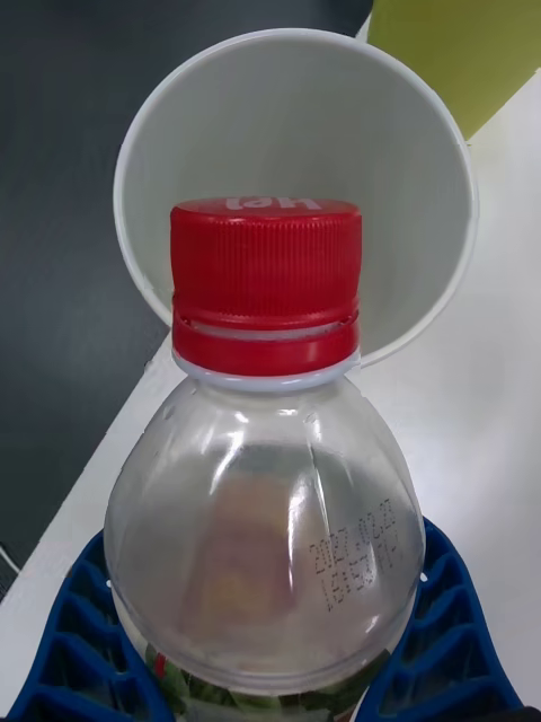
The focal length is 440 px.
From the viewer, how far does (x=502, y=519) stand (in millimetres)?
458

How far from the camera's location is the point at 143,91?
1.294m

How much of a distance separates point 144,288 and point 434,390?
0.345 m

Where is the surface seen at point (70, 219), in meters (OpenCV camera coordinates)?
(-0.563, -0.409, 1.251)

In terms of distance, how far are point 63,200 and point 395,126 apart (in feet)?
3.990

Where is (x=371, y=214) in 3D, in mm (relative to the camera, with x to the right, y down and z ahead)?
(87, -126, 375)

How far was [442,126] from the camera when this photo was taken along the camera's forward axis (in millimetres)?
262

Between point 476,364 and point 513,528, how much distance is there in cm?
17.4

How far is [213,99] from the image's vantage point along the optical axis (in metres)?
0.286

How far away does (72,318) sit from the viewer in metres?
1.218

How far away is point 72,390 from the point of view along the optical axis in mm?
1195

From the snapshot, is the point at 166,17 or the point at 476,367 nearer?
the point at 476,367

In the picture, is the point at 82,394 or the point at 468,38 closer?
the point at 468,38

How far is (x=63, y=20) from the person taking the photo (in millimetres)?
1337

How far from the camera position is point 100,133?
1.281 meters

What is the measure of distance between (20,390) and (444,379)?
1120 mm

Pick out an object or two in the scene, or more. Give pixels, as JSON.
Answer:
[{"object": "plastic bottle", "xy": [265, 496]}, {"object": "red cap", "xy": [267, 283]}]

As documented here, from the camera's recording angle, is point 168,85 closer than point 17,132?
Yes
